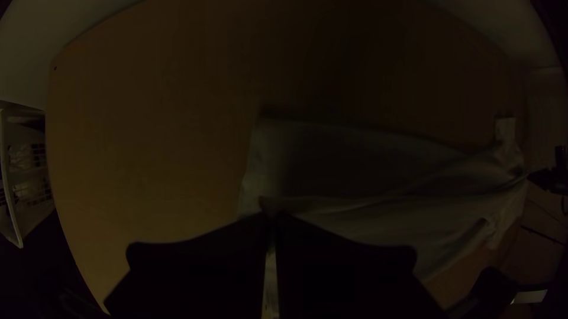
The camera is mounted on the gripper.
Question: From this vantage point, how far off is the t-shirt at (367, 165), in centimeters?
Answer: 16.1

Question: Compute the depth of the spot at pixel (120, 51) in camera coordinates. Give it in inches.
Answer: 6.1

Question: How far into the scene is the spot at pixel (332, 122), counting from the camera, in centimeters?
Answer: 17.0

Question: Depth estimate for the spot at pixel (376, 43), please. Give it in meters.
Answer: 0.168

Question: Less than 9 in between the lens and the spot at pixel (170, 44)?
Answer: Yes.

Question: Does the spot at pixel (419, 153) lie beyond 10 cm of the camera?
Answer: Yes.

